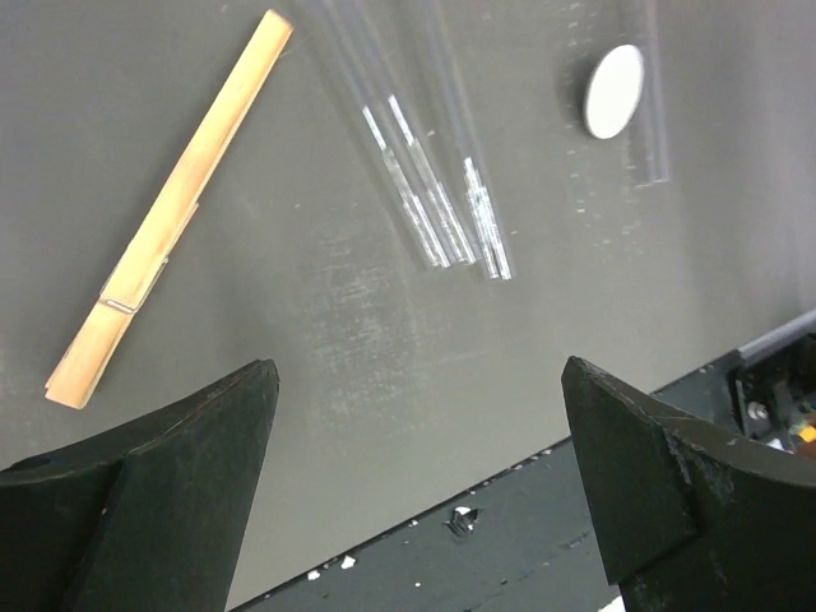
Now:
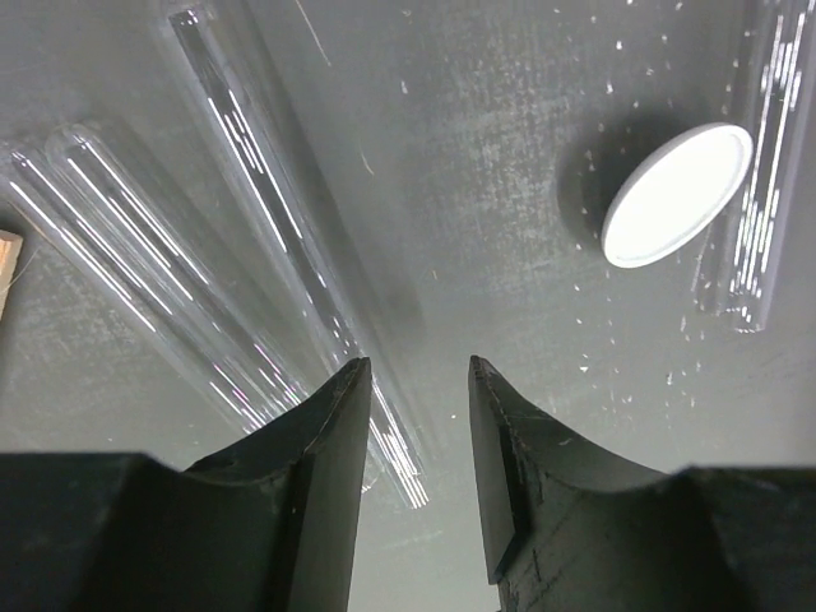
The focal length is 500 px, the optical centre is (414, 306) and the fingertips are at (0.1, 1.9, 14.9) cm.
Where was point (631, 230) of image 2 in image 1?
[600, 108]
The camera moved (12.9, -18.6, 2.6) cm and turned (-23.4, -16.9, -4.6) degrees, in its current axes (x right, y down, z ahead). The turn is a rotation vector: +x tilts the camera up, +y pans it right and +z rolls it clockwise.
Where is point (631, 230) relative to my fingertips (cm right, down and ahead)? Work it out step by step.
In image 1: (600, 108)
Lens distortion: small
With the camera's turn undone = (600, 108) rotated by (23.4, 16.9, 4.6) degrees = (949, -254)
Disparity in y = -254 - 230 = -484 px
Pixels from centre = -254 - 306 = -560 px
Depth = (focal length · move down - pixels from centre · move ahead) / disparity = (500 · (-18.6) - (-560) · 2.6) / (-484) = (-9300 - (-1456)) / (-484) = -7844 / (-484) = 16.2 cm
Right of the camera = (x - centre x) · depth / focal length = (631 - 414) · 16.2 / 500 = 7.0 cm
Down from the camera = (y - centre y) · depth / focal length = (230 - 306) · 16.2 / 500 = -2.5 cm
Offset = (right, down, depth) - fingertips = (7.0, -2.5, 16.2) - (0.1, 1.9, 14.9) = (6.9, -4.4, 1.3) cm
Between the fingers? no
